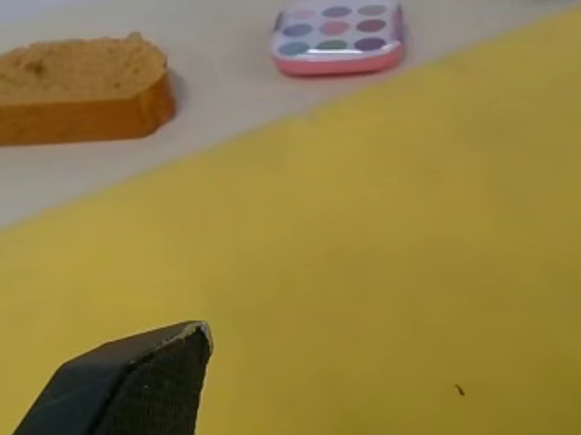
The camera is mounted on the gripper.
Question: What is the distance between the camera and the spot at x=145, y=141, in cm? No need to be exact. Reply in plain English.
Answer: In this image, the depth of the spot at x=145, y=141 is roughly 37cm.

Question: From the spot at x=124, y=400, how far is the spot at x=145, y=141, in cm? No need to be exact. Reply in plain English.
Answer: The Euclidean distance from the spot at x=124, y=400 to the spot at x=145, y=141 measures 30cm.

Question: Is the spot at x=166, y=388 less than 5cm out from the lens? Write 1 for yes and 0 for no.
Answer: 0

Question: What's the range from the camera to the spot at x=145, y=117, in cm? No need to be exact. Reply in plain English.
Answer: The spot at x=145, y=117 lies at roughly 36cm from the camera.

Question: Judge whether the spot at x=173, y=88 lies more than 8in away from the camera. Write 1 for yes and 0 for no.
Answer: 1

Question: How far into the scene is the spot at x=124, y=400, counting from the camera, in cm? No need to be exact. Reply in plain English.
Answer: The camera is separated from the spot at x=124, y=400 by 7cm.

